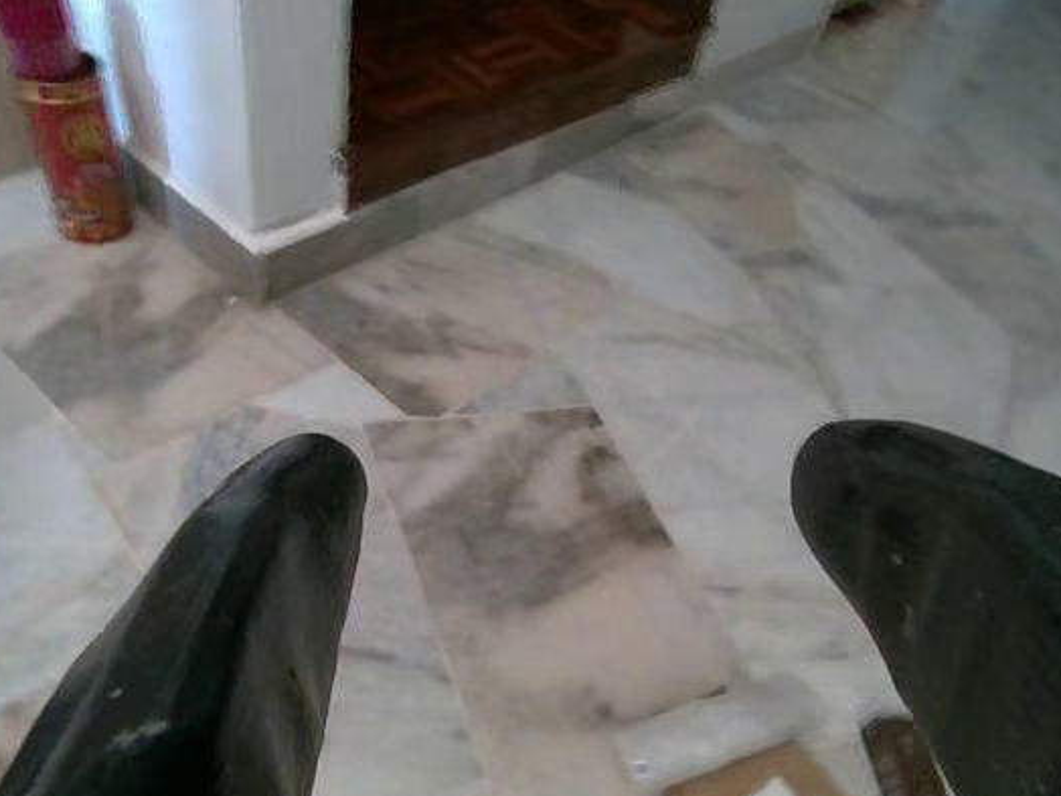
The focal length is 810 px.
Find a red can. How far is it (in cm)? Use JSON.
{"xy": [75, 146], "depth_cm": 102.8}
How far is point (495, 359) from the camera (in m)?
1.141
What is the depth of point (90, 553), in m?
0.853
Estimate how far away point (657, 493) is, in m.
1.039
